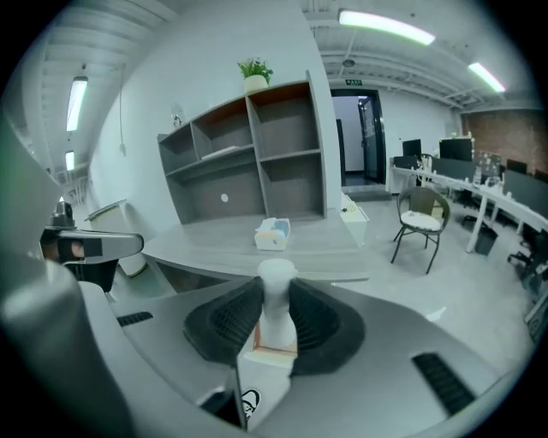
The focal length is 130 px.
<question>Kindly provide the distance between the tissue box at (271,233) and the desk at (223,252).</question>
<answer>179 mm</answer>
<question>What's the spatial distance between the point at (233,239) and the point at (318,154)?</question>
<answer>465 mm</answer>
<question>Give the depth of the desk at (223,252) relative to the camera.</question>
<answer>395 mm</answer>
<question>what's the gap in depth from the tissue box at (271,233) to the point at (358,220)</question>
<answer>465 mm</answer>
